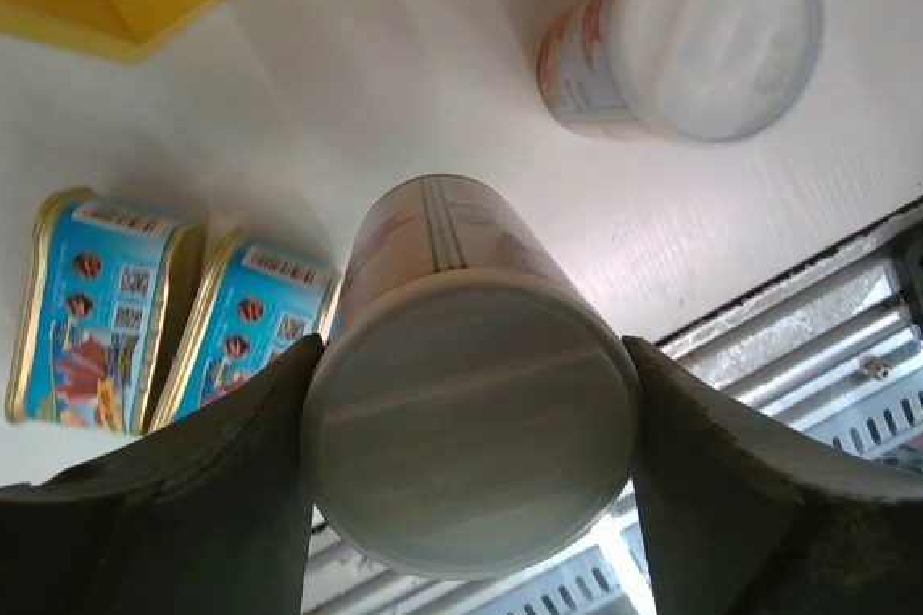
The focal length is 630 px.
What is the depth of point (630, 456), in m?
0.121
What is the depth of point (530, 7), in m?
0.288
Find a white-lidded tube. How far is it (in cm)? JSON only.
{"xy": [471, 412], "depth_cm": 11.3}
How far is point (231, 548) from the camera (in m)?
0.086
